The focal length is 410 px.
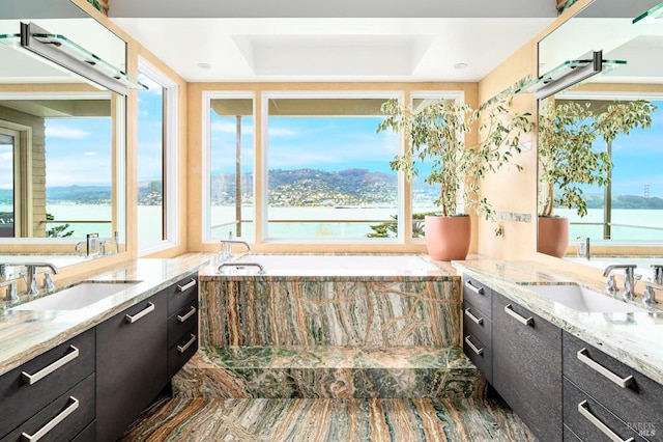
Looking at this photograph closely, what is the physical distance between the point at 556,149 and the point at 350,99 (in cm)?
210

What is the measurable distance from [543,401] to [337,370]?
4.06ft

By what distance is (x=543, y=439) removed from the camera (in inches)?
68.0

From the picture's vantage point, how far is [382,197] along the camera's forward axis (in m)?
4.23

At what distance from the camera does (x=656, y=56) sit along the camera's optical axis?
183 cm

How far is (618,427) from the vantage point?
1.27 meters

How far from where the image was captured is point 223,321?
289 centimetres

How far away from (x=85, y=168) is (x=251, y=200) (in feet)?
5.90

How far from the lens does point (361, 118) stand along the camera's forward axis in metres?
4.20

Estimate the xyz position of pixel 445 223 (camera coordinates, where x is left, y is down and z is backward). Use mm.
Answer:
(-988, 22, -3559)

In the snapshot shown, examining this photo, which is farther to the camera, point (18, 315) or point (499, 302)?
point (499, 302)

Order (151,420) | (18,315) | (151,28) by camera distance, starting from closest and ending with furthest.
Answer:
(18,315) → (151,420) → (151,28)

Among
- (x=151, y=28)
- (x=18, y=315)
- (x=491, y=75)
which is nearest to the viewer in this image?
(x=18, y=315)

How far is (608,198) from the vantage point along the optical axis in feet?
7.10

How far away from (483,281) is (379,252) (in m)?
1.69

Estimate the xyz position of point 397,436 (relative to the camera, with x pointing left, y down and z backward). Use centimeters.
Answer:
(-36, 116, -223)

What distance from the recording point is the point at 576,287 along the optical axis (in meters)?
2.19

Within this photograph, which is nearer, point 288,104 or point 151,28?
point 151,28

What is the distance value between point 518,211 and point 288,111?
2.37 meters

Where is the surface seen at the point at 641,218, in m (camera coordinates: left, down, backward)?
(-1.46, -0.01, -1.94)

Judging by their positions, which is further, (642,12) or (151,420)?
(151,420)

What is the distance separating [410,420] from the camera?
7.84 feet

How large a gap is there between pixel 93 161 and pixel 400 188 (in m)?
2.67
